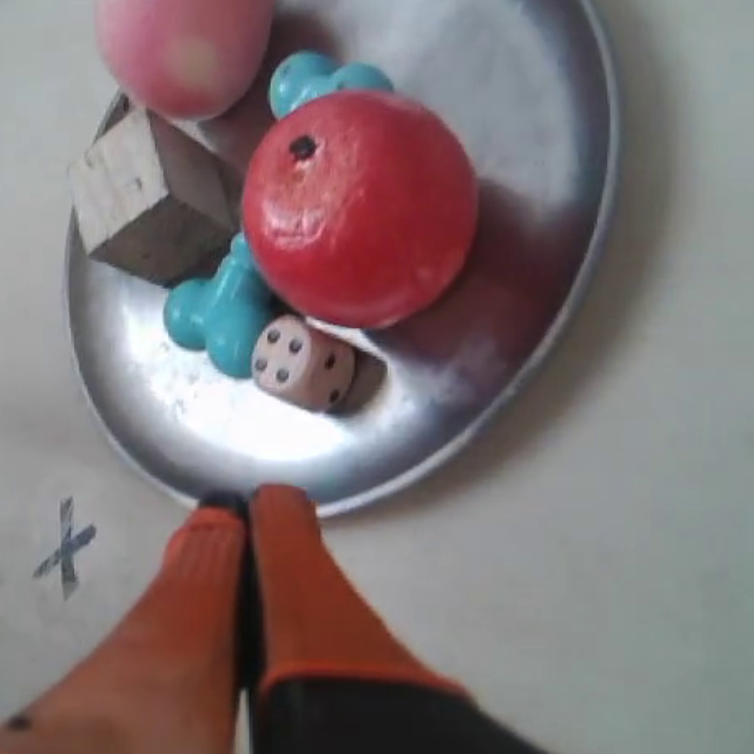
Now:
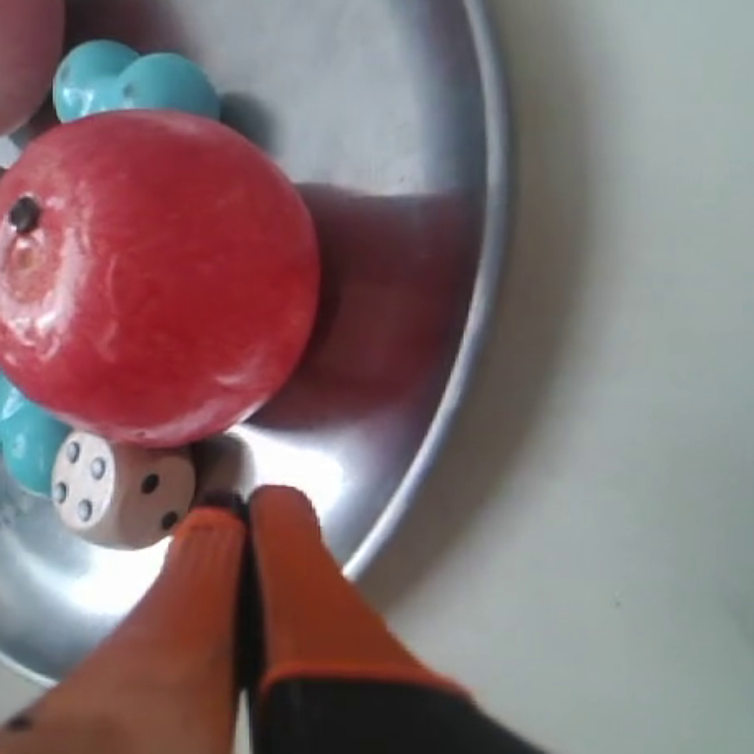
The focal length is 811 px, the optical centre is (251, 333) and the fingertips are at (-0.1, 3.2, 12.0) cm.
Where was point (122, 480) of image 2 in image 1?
[315, 353]
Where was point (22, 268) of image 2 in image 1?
[295, 182]
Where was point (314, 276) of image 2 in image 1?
[471, 228]
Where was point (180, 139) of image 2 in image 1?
[411, 110]
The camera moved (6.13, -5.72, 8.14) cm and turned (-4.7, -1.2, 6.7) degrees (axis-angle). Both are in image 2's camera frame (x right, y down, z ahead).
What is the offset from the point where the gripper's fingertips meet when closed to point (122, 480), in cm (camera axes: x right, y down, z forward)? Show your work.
Same point in image 1: (315, 353)
Lens distortion: small
Corrected for the turn = (315, 353) rotated by (4.7, 1.2, -6.7) degrees = (330, 278)
Disparity in x = 330 − 122 = 208 px
Pixels from centre = 330 − 251 = 79 px
Depth = (focal length × move right − pixels from centre × move ahead) / disparity = (811 × 6.13 − 79 × 8.14) / 208 = (4971.43 − 643.06) / 208 = 4328.37 / 208 = 20.8 cm
Right of the camera = (x − centre x) × depth / focal length = (122 − 251) × 20.8 / 811 = -3.3 cm
Down from the camera = (y − centre y) × depth / focal length = (480 − 333) × 20.8 / 811 = 3.8 cm
From the fingertips = (right, down, depth) − fingertips = (-3.3, 3.8, 20.8) − (-0.1, 3.2, 12.0) = (-3.2, 0.6, 8.8) cm
Would closing now pinch that exact spot? no
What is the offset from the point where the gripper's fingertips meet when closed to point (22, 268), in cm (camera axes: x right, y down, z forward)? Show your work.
Same point in image 1: (295, 182)
Lens distortion: small
Corrected for the turn = (295, 182) rotated by (4.7, 1.2, -6.7) degrees = (291, 107)
Disparity in x = 291 − 22 = 269 px
Pixels from centre = 291 − 251 = 40 px
Depth = (focal length × move right − pixels from centre × move ahead) / disparity = (811 × 6.13 − 40 × 8.14) / 269 = (4971.43 − 325.6) / 269 = 4645.83 / 269 = 17.3 cm
Right of the camera = (x − centre x) × depth / focal length = (22 − 251) × 17.3 / 811 = -4.9 cm
Down from the camera = (y − centre y) × depth / focal length = (268 − 333) × 17.3 / 811 = -1.4 cm
From the fingertips = (right, down, depth) − fingertips = (-4.9, -1.4, 17.3) − (-0.1, 3.2, 12.0) = (-4.8, -4.6, 5.3) cm
Would closing now pinch that exact spot? no
